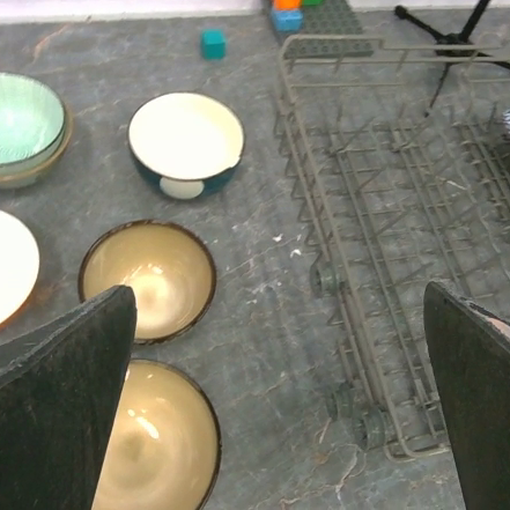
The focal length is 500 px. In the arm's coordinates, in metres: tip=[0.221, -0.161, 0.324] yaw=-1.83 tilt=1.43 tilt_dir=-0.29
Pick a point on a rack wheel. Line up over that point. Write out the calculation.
Rack wheel: pixel (369, 428)
Going straight down, the gripper lands at: (217, 438)
Offset right in the image ≈ 0.105 m
Offset up in the image ≈ 0.004 m
Image right, in the arm's axes = (cos(yaw), sin(yaw)) = (cos(-1.83), sin(-1.83)) = (-0.256, -0.967)
Image up, in the arm's axes = (-sin(yaw), cos(yaw)) = (0.967, -0.256)
Move = offset right × image right + offset up × image up = 0.105 × (-0.256, -0.967) + 0.004 × (0.967, -0.256) = (-0.023, -0.103) m
New position = tip + move = (0.221, -0.161) + (-0.023, -0.103) = (0.198, -0.264) m
Distance to move = √((-0.023)² + (-0.103)²) = 0.106 m
Already lined up (within 0.02 m)? 0.106 ≥ 0.02, so no
